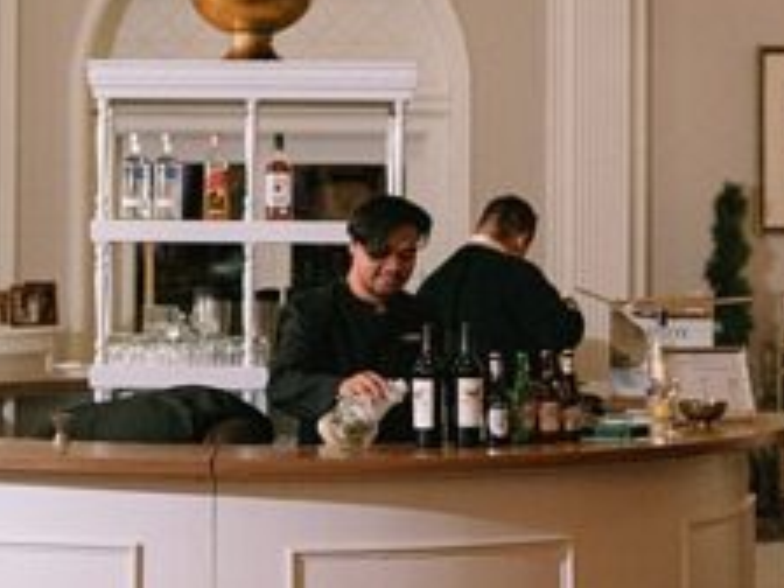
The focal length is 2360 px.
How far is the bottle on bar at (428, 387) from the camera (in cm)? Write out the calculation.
Opposite edges: (425, 325), (424, 448)
True span ≈ 27.5 cm
Span in pixels = √((425 − 424)² + (448 − 325)²) = 123 px
Distance = focal length × true span / span in pixels = 2360 × 27.5 / 123 = 527.6 cm
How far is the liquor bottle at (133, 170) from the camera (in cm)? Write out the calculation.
Opposite edges: (136, 133), (133, 219)
True span ≈ 24.8 cm
Span in pixels = √((136 − 133)² + (219 − 133)²) = 86 px
Distance = focal length × true span / span in pixels = 2360 × 24.8 / 86 = 680.6 cm
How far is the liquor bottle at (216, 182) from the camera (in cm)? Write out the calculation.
Opposite edges: (217, 134), (216, 220)
True span ≈ 24.6 cm
Span in pixels = √((217 − 216)² + (220 − 134)²) = 86 px
Distance = focal length × true span / span in pixels = 2360 × 24.6 / 86 = 675.1 cm
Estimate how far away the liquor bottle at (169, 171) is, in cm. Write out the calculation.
Opposite edges: (167, 132), (167, 220)
True span ≈ 25.2 cm
Span in pixels = 220 − 132 = 88 px
Distance = focal length × true span / span in pixels = 2360 × 25.2 / 88 = 675.8 cm
